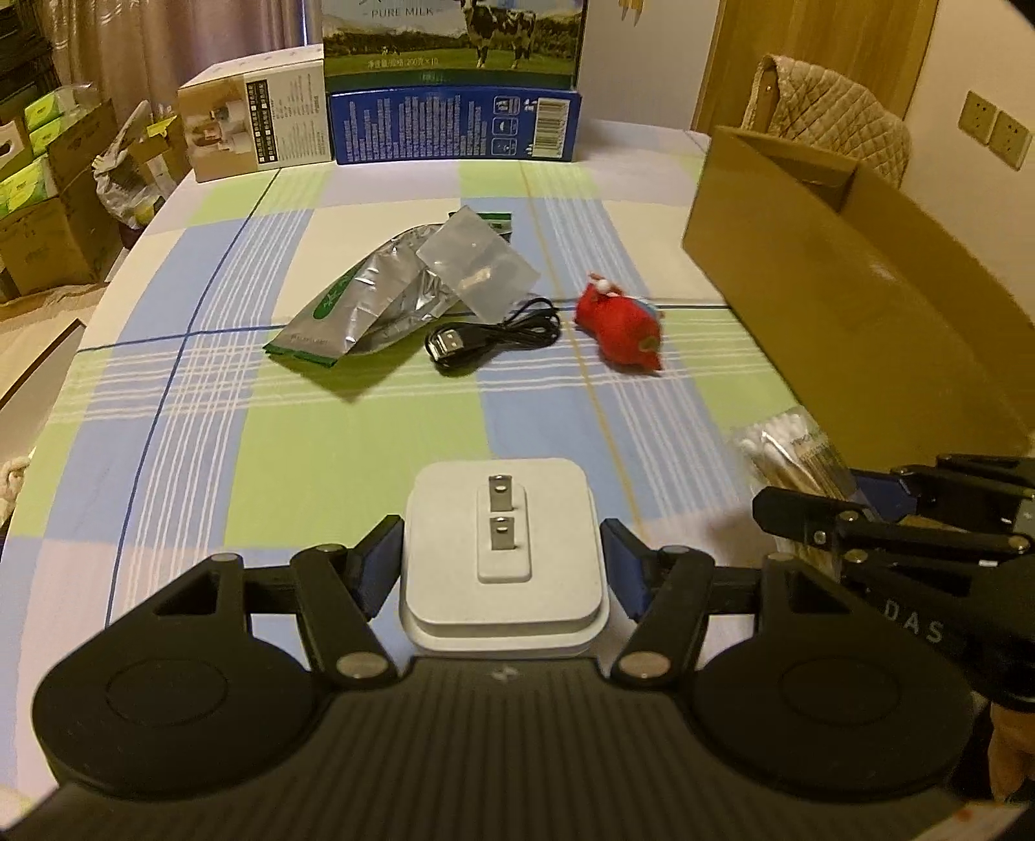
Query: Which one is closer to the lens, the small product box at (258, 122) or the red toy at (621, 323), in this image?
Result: red toy
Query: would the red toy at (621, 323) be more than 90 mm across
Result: No
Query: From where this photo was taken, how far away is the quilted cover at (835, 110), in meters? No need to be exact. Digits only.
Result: 0.57
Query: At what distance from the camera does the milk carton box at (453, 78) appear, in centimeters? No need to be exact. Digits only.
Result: 43
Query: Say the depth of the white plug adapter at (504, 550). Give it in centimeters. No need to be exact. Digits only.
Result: 13
